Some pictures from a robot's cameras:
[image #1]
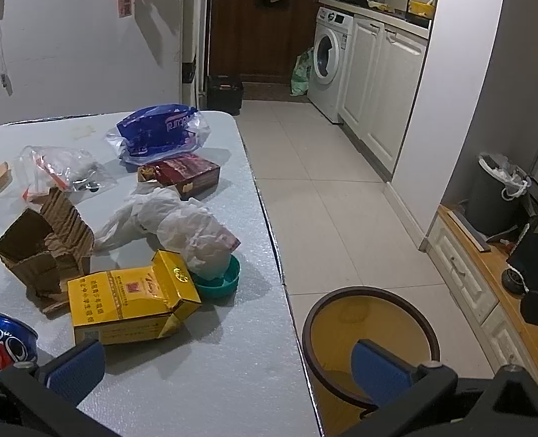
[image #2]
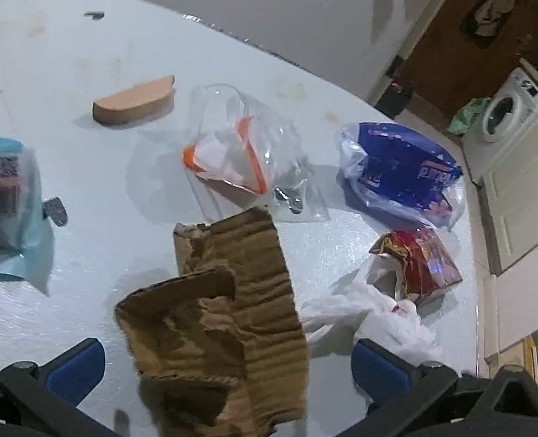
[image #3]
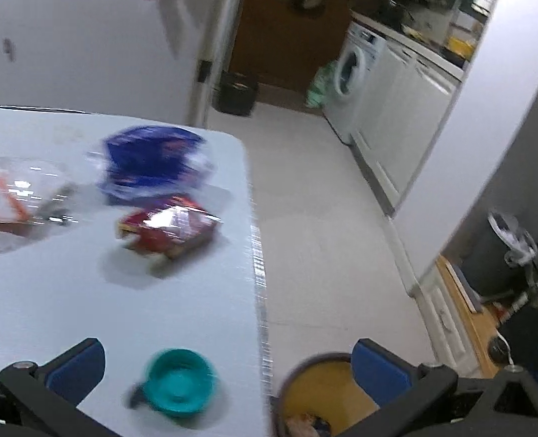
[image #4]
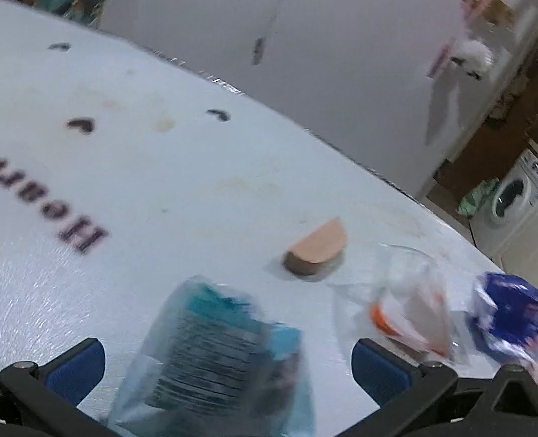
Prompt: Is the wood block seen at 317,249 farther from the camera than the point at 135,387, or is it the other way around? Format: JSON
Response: {"estimate": "wood block seen at 317,249"}

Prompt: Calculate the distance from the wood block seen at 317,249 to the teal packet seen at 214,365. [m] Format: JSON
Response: {"estimate_m": 0.167}

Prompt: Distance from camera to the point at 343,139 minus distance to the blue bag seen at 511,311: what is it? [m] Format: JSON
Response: {"estimate_m": 0.673}

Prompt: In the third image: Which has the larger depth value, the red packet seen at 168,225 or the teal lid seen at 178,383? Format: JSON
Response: {"estimate": "red packet"}

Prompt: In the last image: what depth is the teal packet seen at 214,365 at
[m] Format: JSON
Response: {"estimate_m": 0.143}

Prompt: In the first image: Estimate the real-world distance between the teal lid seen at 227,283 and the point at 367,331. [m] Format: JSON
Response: {"estimate_m": 0.496}

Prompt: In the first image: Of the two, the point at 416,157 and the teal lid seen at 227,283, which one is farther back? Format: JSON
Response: {"estimate": "point at 416,157"}

